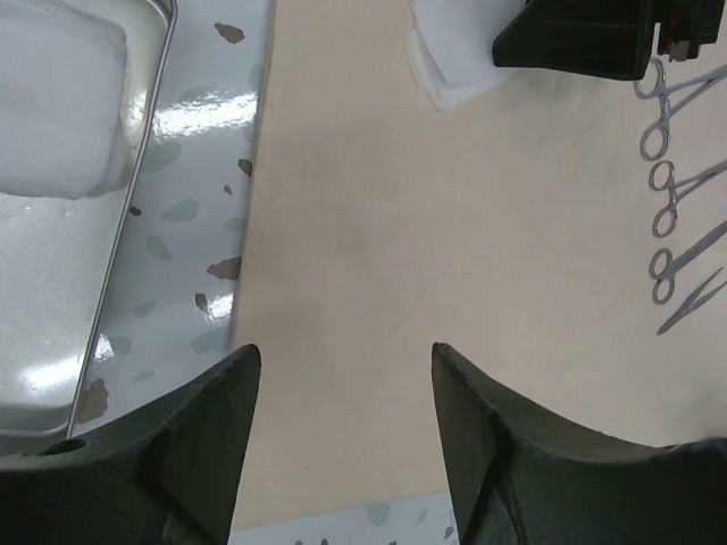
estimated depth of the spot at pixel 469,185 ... 11 in.
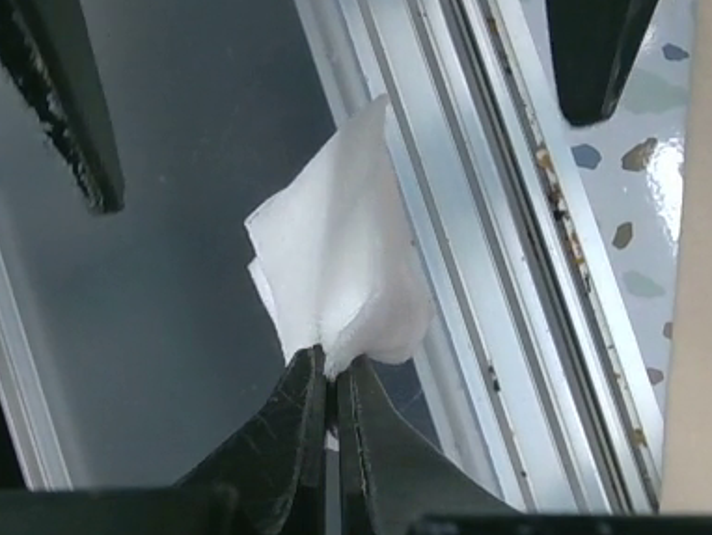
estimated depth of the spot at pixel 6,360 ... 28 in.
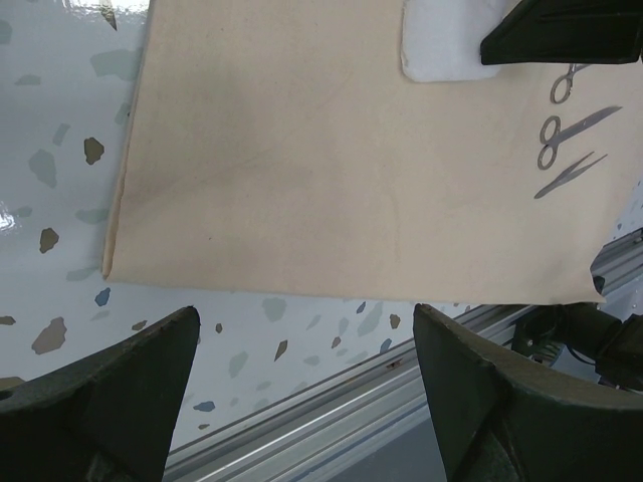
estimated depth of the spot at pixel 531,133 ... 14 in.
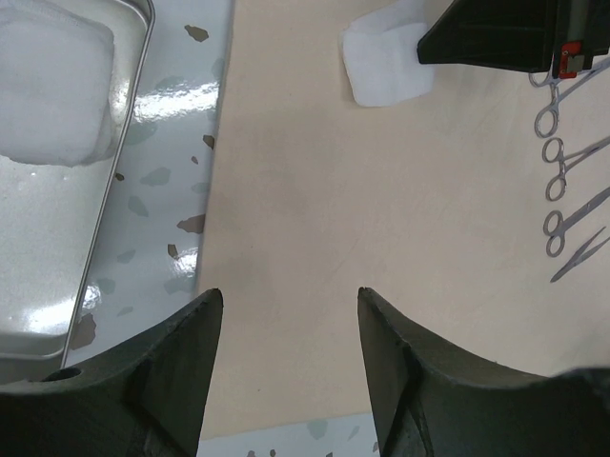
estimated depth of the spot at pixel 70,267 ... 8 in.
